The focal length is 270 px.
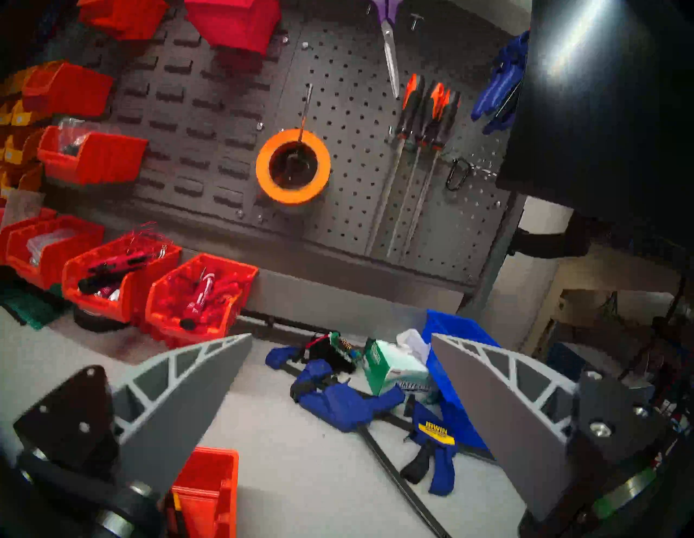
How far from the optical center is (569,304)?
2.070 ft

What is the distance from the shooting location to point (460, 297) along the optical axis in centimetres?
54.2

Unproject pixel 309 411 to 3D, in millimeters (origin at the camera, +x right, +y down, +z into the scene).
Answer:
(-49, 218, 383)

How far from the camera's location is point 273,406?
0.375 m

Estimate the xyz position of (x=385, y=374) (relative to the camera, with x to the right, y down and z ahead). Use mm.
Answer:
(74, 181, 435)

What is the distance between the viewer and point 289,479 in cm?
27.2

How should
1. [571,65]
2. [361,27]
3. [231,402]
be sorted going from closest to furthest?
[571,65]
[231,402]
[361,27]

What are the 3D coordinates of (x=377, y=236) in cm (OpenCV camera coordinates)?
(6.4, -5.6, 48.1)

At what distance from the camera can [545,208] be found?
1.983 ft

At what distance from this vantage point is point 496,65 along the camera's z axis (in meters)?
0.412

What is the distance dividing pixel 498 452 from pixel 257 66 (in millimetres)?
539

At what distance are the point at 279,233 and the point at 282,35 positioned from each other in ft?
1.106

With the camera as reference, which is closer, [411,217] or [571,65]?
[571,65]

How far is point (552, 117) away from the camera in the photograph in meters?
0.246

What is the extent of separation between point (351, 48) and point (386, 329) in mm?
498

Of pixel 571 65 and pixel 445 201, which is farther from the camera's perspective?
pixel 445 201

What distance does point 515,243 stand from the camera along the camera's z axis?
491 millimetres

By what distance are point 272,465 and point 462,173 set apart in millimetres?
534

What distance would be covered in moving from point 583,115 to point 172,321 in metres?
0.525

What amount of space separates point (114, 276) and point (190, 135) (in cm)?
26.0

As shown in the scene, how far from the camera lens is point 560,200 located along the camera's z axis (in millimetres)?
255

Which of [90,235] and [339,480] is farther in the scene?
[90,235]

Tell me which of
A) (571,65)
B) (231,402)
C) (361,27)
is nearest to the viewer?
(571,65)
